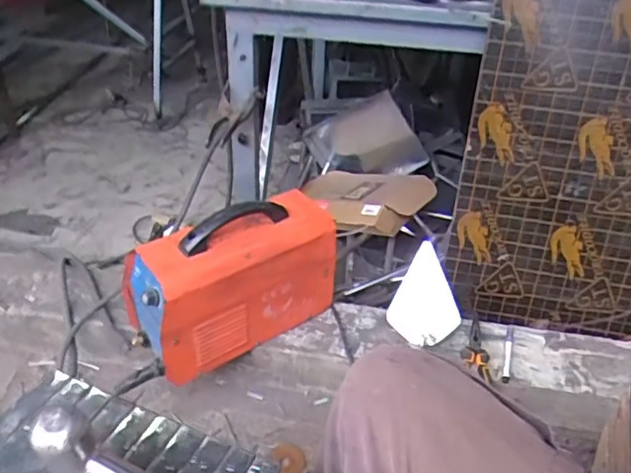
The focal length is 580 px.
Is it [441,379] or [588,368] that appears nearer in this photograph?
[441,379]

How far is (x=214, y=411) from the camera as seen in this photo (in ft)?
3.29

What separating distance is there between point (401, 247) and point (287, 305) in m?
0.84

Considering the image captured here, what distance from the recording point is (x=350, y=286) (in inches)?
54.48

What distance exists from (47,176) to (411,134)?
1306mm

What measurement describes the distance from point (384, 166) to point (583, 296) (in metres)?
0.84

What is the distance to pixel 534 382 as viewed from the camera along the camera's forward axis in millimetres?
956

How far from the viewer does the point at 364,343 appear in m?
1.00

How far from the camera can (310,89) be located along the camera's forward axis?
2017 millimetres

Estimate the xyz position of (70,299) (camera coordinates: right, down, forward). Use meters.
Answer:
(-0.447, 0.116, 1.056)

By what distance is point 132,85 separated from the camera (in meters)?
2.51

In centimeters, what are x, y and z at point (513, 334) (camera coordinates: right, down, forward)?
(35.6, 17.6, 104.0)

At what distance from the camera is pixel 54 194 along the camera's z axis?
199.1cm

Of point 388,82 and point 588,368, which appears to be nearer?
point 588,368

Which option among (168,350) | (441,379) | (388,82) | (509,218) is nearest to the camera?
(441,379)

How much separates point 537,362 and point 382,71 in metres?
1.12

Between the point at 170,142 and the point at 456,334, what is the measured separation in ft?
5.24

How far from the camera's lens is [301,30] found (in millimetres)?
983

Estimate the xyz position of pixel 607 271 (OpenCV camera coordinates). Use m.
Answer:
(0.543, 0.065, 1.079)

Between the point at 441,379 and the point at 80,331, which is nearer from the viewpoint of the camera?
the point at 441,379

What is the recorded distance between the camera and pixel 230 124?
1.06 meters

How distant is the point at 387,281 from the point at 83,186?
1.20 metres

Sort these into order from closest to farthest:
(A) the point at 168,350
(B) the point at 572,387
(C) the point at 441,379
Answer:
(C) the point at 441,379 → (A) the point at 168,350 → (B) the point at 572,387
